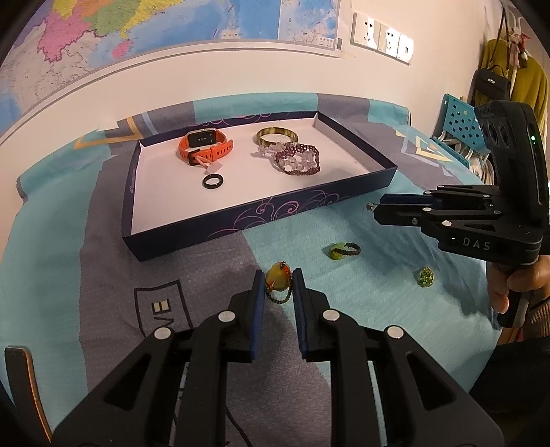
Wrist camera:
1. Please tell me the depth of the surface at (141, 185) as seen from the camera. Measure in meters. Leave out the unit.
0.211
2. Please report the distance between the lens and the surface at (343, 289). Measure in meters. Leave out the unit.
0.152
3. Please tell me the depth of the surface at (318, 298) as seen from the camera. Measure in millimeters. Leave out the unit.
92
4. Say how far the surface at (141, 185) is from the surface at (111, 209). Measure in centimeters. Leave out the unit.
4.7
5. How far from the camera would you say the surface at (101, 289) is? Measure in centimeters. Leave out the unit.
12.5
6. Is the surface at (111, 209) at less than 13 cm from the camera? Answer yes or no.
no
